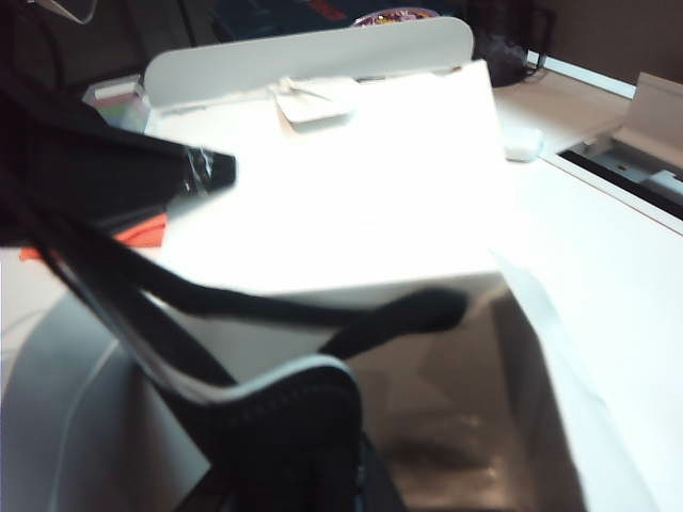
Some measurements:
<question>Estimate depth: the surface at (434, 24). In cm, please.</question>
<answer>Roughly 15.7 cm from the viewpoint.</answer>
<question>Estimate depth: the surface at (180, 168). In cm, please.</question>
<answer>Roughly 17.3 cm from the viewpoint.</answer>
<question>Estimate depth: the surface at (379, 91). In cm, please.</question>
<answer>Roughly 17.6 cm from the viewpoint.</answer>
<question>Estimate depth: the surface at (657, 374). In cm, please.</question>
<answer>Roughly 29.1 cm from the viewpoint.</answer>
